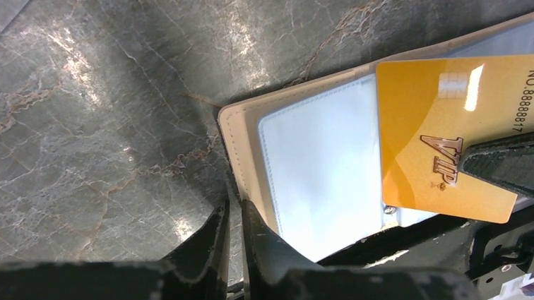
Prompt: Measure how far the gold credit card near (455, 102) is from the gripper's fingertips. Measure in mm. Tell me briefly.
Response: Straight-line range from the fingertips to the gold credit card near (455, 102): 102 millimeters.

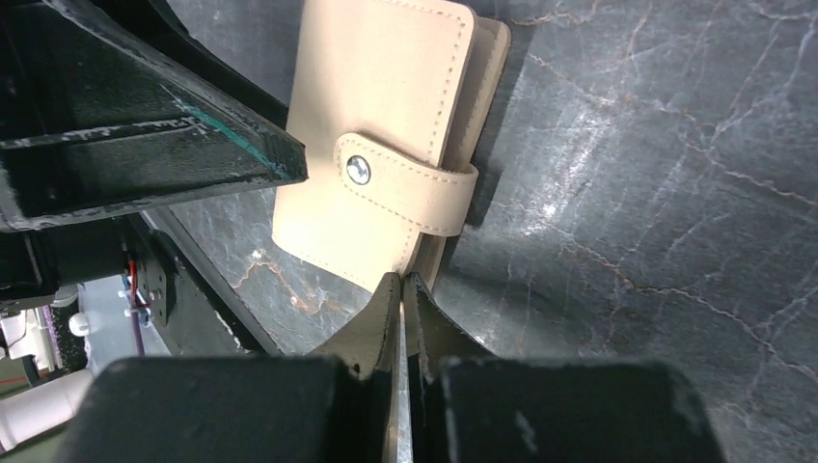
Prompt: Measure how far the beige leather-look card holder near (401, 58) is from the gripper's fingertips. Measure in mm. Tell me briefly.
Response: Straight-line range from the fingertips to the beige leather-look card holder near (401, 58): 74 millimeters.

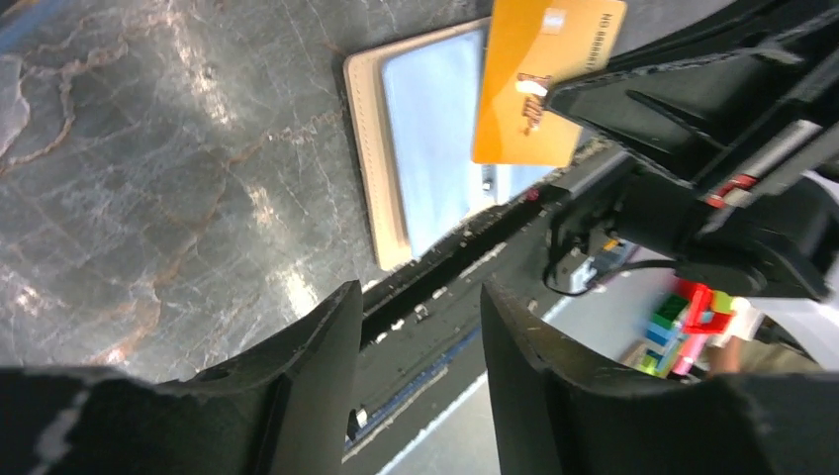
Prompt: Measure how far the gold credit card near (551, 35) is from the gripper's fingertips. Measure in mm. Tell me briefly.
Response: Straight-line range from the fingertips to the gold credit card near (551, 35): 126 millimeters.

